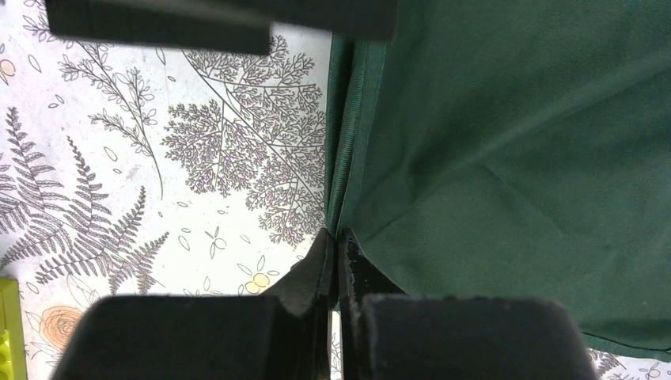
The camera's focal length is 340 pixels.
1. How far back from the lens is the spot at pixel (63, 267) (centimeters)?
About 20.1 centimeters from the camera.
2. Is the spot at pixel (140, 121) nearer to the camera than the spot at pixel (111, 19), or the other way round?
The spot at pixel (111, 19), I think.
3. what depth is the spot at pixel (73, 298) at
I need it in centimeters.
The spot at pixel (73, 298) sits about 20.9 centimeters away.
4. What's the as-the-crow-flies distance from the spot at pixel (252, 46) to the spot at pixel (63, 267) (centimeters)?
Straight line: 17.5 centimeters.
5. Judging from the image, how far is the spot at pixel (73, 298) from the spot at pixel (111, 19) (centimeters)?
About 17.9 centimeters, straight-line.
